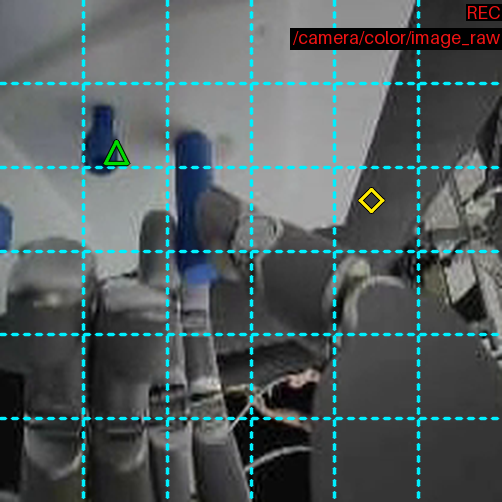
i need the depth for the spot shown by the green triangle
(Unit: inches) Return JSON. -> {"result_in": 4.5}
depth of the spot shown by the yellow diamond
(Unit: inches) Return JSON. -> {"result_in": 9.5}
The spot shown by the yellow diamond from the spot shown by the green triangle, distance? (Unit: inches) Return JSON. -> {"result_in": 7.5}
